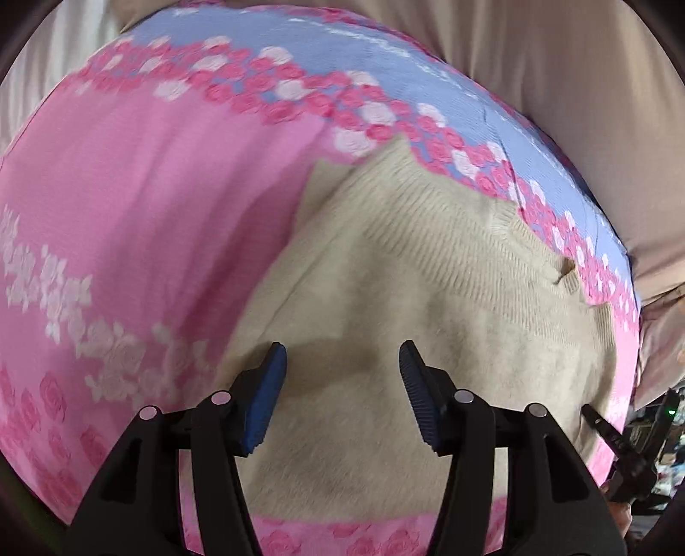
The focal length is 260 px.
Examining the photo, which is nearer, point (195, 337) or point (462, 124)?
point (195, 337)

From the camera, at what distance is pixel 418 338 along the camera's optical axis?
0.147 meters

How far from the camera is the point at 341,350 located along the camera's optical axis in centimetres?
13.2

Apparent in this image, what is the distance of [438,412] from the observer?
2.86 inches

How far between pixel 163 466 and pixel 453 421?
3.47 inches

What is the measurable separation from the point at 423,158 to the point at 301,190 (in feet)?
0.411

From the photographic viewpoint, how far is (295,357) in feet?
0.409

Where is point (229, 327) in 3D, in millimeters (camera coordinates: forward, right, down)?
(141, -63, 26)

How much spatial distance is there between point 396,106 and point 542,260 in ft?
0.750

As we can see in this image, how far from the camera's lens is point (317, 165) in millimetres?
168

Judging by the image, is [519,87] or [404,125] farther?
[519,87]

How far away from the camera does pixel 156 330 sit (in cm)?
12.8

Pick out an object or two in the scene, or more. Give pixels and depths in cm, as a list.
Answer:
- pink rose-print bedsheet (141, 205): 13.7 cm
- cream knitted sweater (428, 299): 15.8 cm

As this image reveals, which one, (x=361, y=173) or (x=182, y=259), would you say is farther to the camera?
(x=361, y=173)

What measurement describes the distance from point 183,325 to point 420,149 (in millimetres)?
241

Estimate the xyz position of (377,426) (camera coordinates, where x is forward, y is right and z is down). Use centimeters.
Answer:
(12.4, 2.0, 7.6)

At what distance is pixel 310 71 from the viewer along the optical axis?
8.09 inches

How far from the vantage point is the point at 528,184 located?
27.8 cm
